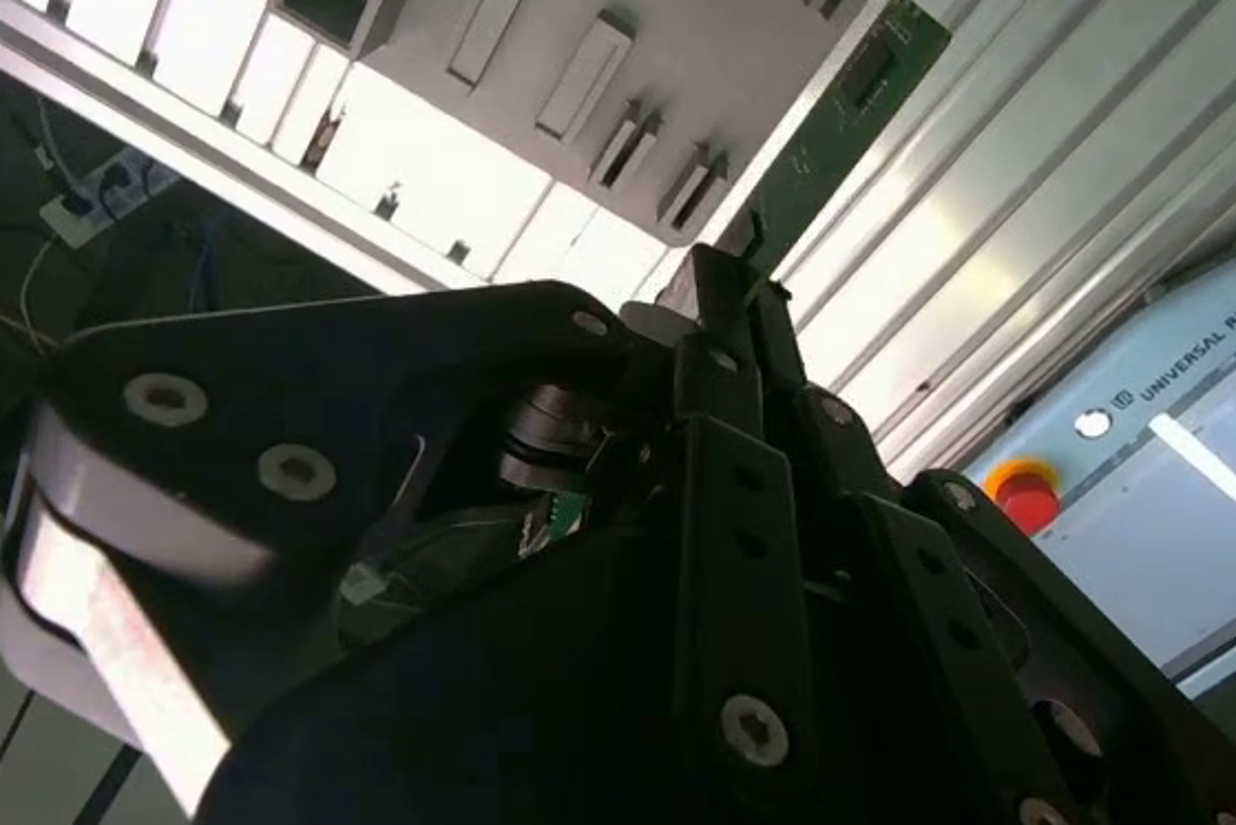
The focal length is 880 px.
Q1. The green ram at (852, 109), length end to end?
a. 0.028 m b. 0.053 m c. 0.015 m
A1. b

